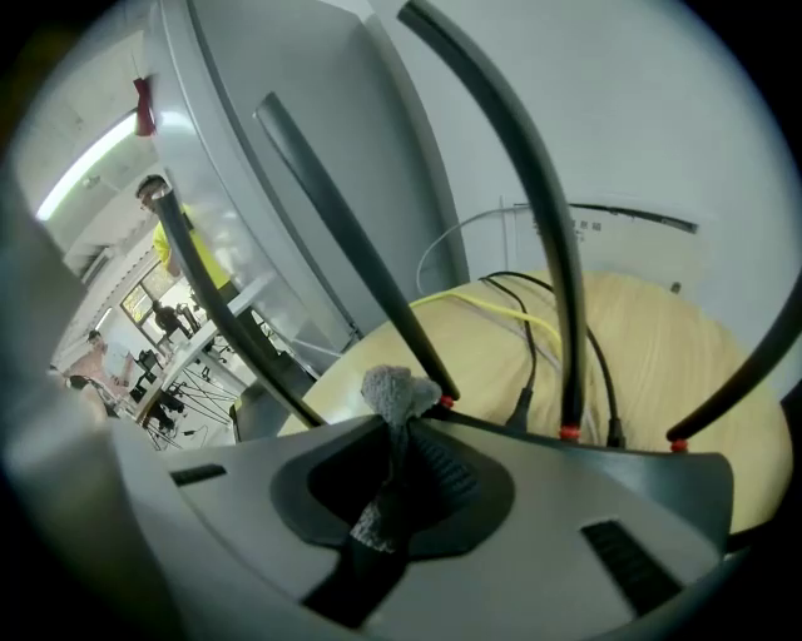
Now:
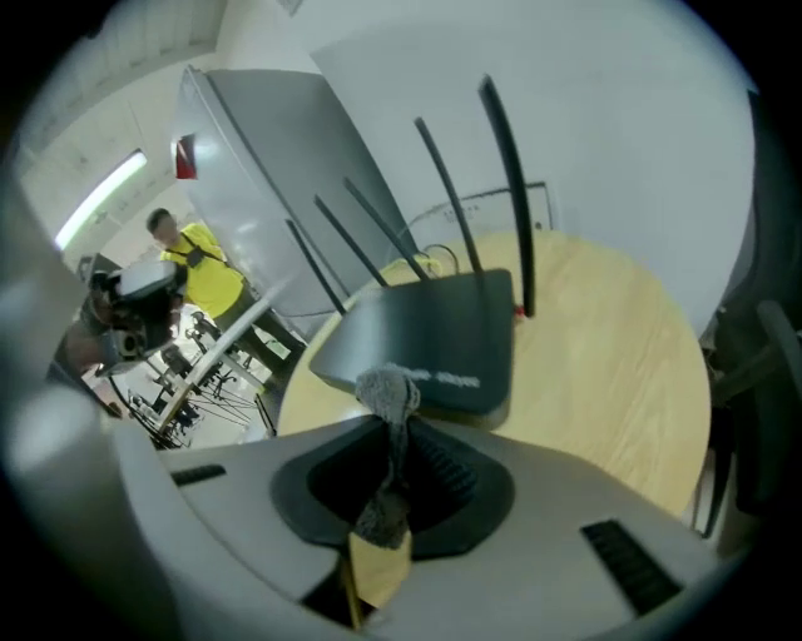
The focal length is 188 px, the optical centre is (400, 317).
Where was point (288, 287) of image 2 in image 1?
[264, 299]
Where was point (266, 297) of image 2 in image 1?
[245, 297]
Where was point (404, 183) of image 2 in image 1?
[470, 154]
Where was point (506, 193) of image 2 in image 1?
[653, 222]
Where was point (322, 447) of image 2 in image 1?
on the gripper
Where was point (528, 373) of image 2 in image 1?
out of view
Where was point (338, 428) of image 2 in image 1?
on the gripper
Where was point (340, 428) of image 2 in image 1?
on the gripper
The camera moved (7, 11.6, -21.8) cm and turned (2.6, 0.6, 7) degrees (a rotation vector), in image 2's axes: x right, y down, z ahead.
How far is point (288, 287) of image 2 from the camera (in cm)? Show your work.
In image 1: (264, 299)
Lens distortion: too large to triangulate
Depth by eye ≈ 57.9 cm
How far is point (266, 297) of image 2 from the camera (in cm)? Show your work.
In image 1: (245, 297)
Lens distortion: too large to triangulate
Depth by eye ≈ 76.0 cm
